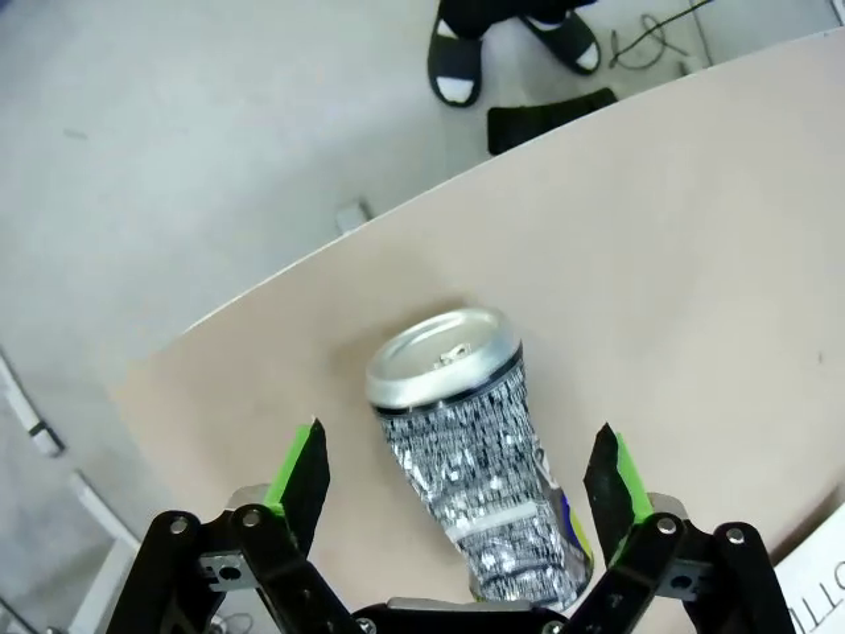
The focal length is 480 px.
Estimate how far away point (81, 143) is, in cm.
88.4
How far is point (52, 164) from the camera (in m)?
0.88
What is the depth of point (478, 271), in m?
0.17
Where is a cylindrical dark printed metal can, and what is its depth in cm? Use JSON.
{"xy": [446, 379], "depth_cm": 12.9}
